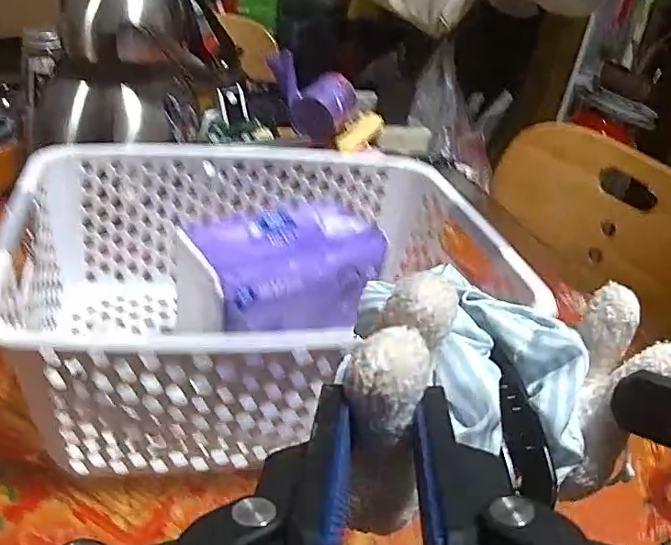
The distance between the camera and the point at x=68, y=154 comes out to 366 millimeters.
Depth comparison of the point at x=206, y=208 and the point at x=180, y=527: the farther is the point at x=206, y=208.
Between the point at x=654, y=506 and the point at x=609, y=428, the greater distance from the camera belongs to the point at x=654, y=506.
In terms of distance to the camera, between the point at x=75, y=64 and the point at x=517, y=461 the larger belongs to the point at x=75, y=64.
From the point at x=206, y=208 to the point at x=517, y=461 it is 336 millimeters.
